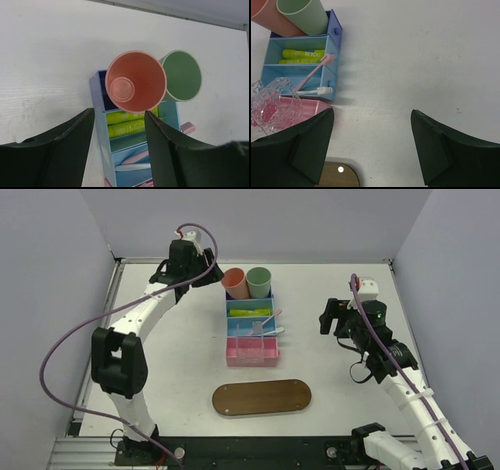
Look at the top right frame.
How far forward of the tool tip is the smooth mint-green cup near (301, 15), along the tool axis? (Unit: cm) The gripper's remaining advance to be level with the smooth mint-green cup near (301, 15) is 24 centimetres.
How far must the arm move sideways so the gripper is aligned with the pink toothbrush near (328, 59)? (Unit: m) Seen from the wrist camera, the pink toothbrush near (328, 59) is offset from the fingertips by 0.10 metres left.
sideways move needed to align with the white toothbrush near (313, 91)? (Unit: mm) The lateral offset of the white toothbrush near (313, 91) from the gripper fingertips is 132 millimetres left.
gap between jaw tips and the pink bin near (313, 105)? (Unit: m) From the end effector fingertips to the pink bin near (313, 105) it is 0.25 metres.
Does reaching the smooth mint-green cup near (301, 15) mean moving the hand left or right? The smooth mint-green cup near (301, 15) lies to the gripper's left.
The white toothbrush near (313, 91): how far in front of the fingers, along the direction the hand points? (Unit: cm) The approach depth from the fingertips to the white toothbrush near (313, 91) is about 14 centimetres.
